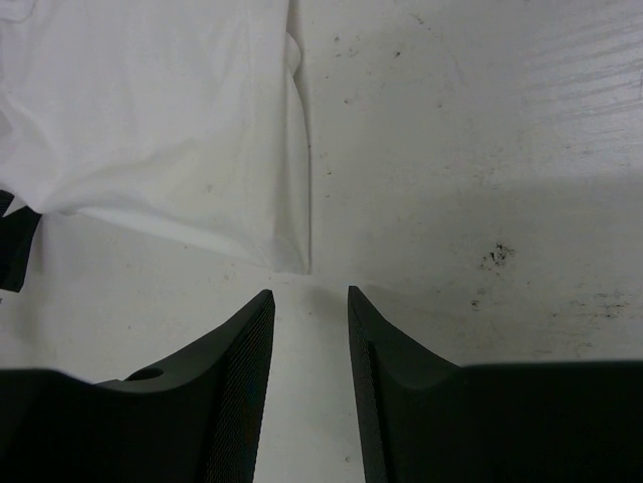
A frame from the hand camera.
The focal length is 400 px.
Where along the depth axis is pixel (487, 141), counting from the camera? I need it in cm. Reply in plain English.
Judging by eye, pixel (487, 141) is 12.1 cm from the camera.

Which of these is closer to the viewer: pixel (158, 155) or pixel (592, 35)? Reply in plain English.
Between pixel (158, 155) and pixel (592, 35), the one that comes first in depth is pixel (592, 35).

Find the real distance, not the image one, between pixel (188, 186) and pixel (317, 278). I need it in cm. Reply in plain English.
Measured point to point, pixel (188, 186) and pixel (317, 278) are 9.4 cm apart.

Distance of pixel (188, 186) from the lens? I need it in cm. Reply in plain English.
Judging by eye, pixel (188, 186) is 21.3 cm from the camera.

